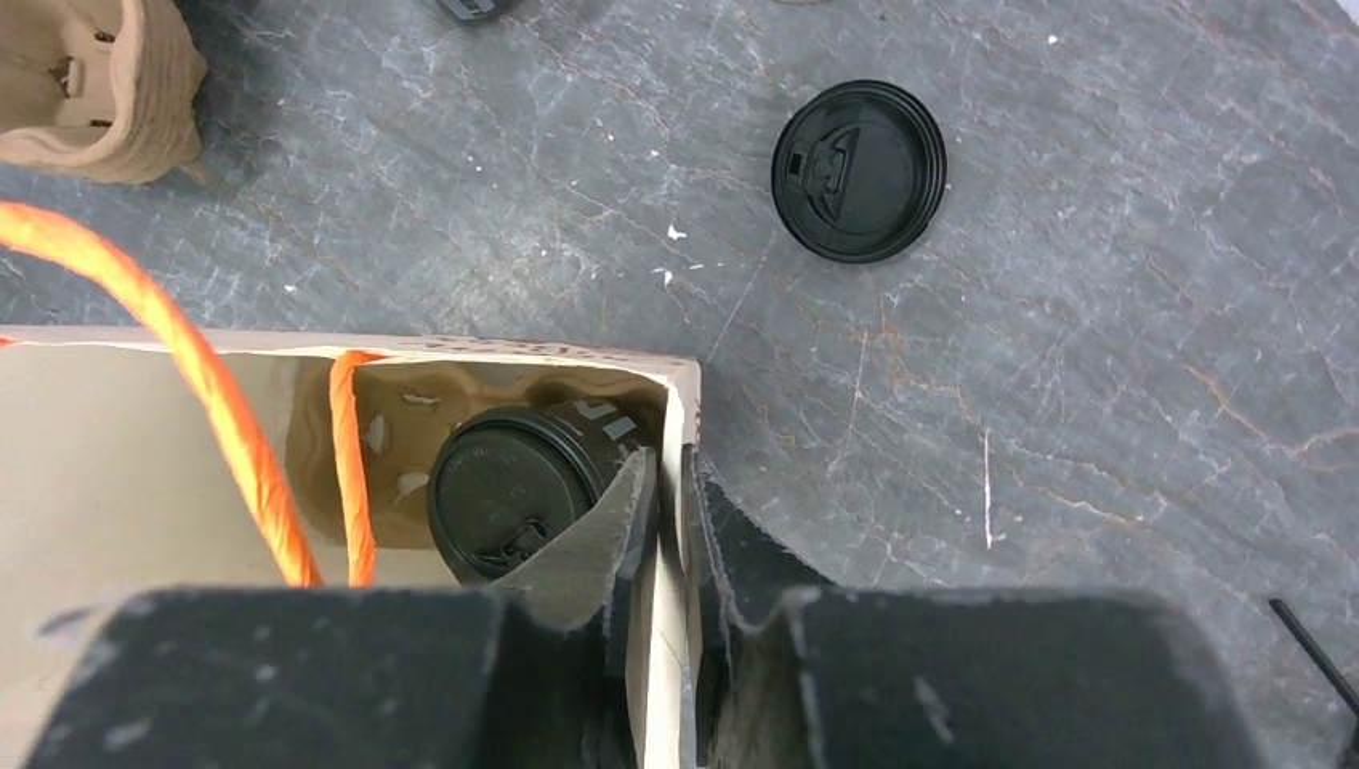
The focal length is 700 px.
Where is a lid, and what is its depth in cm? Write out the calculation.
Pixel: (861, 167)
Endpoints: (858, 80), (858, 263)
Apparent span = 263 - 80 = 183 px
True span ≈ 9.3 cm
Distance = focal length · true span / apparent span = 700 · 9.3 / 183 = 35.6 cm
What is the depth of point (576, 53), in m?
0.389
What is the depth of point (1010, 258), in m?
0.388
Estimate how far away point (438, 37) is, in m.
0.391
